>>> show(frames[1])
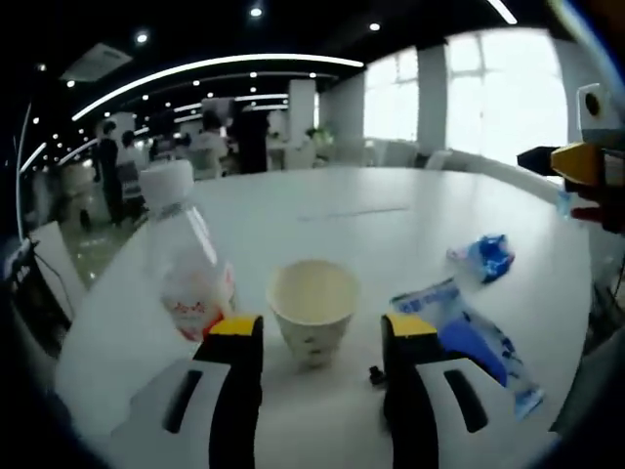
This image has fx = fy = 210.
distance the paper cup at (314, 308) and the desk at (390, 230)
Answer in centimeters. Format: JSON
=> {"result_cm": 31.1}
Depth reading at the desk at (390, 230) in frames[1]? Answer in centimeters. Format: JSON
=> {"result_cm": 42.0}
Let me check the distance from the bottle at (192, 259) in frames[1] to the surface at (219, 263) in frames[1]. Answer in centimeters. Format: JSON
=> {"result_cm": 2.2}
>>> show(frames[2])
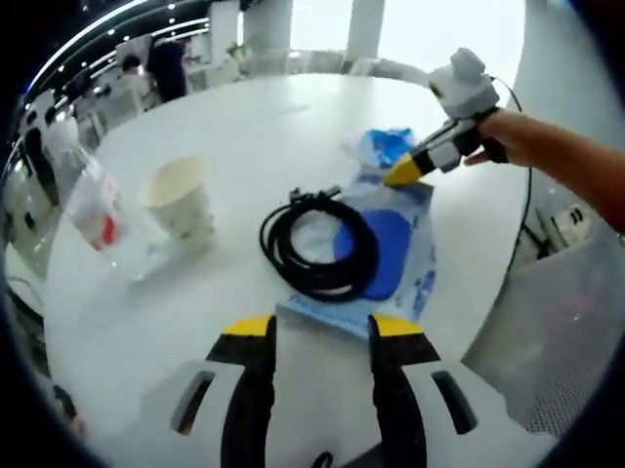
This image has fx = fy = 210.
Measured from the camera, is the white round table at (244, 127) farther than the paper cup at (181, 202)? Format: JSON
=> {"result": true}
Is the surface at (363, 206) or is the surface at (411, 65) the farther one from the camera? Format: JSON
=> {"result": "surface at (411, 65)"}
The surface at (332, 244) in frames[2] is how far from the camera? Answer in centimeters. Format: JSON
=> {"result_cm": 20.7}
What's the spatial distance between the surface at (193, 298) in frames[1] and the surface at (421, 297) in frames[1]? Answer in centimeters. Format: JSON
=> {"result_cm": 22.5}
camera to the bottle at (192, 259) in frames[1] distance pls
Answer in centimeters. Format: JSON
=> {"result_cm": 9.8}
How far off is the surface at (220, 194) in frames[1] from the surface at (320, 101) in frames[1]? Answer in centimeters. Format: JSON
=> {"result_cm": 645.7}
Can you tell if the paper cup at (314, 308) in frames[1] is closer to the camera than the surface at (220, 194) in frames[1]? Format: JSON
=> {"result": true}
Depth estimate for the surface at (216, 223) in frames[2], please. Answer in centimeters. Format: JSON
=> {"result_cm": 21.6}
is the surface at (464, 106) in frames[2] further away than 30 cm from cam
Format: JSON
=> {"result": false}
